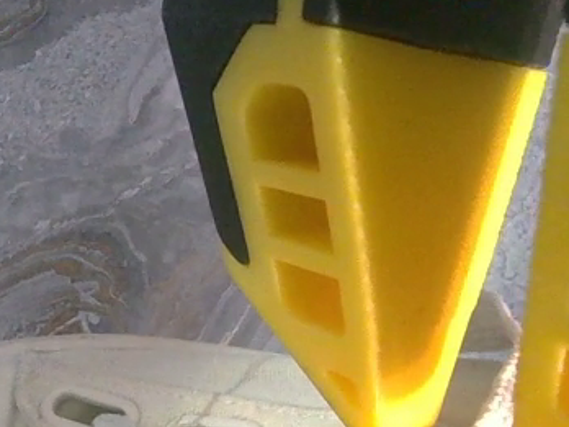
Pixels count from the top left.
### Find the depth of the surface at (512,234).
The surface at (512,234) sits about 24.3 cm away.

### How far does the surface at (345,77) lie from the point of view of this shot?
Roughly 6.8 cm.

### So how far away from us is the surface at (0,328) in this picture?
I'd estimate 20.8 cm.

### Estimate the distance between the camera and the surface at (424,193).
Maybe 8.4 cm.

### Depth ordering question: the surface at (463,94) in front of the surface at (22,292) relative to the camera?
yep

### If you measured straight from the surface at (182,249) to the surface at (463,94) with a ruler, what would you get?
Straight line: 15.7 cm.

